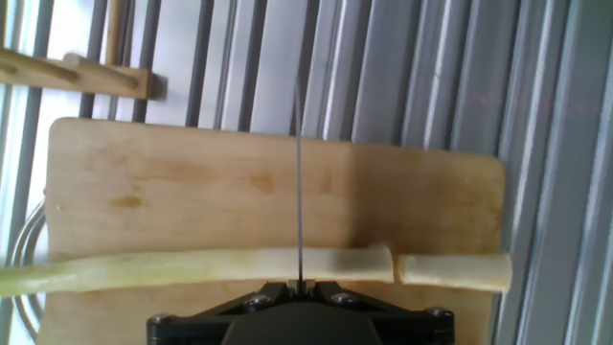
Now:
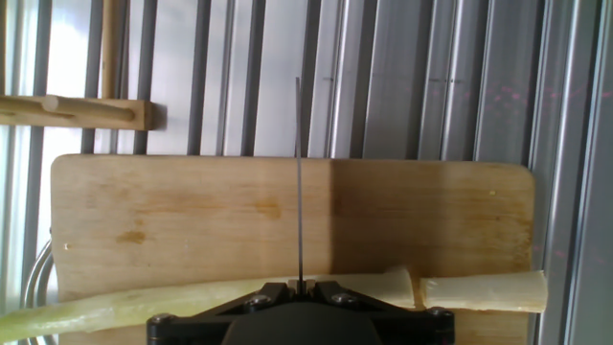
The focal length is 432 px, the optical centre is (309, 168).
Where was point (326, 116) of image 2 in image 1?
[321, 100]
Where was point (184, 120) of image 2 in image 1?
[183, 93]
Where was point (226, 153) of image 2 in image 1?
[223, 127]
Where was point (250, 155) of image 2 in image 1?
[247, 131]
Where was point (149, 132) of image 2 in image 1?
[149, 101]
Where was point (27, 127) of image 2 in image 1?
[24, 88]
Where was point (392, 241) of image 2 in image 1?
[375, 219]
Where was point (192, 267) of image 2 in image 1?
[185, 234]
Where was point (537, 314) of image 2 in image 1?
[499, 295]
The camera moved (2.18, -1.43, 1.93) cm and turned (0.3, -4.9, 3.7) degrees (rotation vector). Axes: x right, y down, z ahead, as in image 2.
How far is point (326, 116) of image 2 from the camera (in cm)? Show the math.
Match in image 1: (321, 100)
Lens distortion: small
With the camera's turn undone = (321, 100) rotated by (-0.3, 4.9, -3.7) degrees = (354, 100)
Shift in x = 354 - 326 = 28 px
Pixels from centre = 354 - 309 = 45 px
Depth = (focal length · move right - pixels from centre · move ahead) / shift = (432 · 2.18 - 45 · 1.93) / 28 = (941.76 - 86.85) / 28 = 854.91 / 28 = 30.5 cm
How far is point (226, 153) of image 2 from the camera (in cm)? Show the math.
Match in image 1: (223, 127)
Lens distortion: small
With the camera's turn undone = (223, 127) rotated by (-0.3, 4.9, -3.7) degrees = (259, 134)
Shift in x = 259 - 226 = 33 px
Pixels from centre = 259 - 309 = -50 px
Depth = (focal length · move right - pixels from centre · move ahead) / shift = (432 · 2.18 - (-50) · 1.93) / 33 = (941.76 - (-96.5)) / 33 = 1038.26 / 33 = 31.5 cm
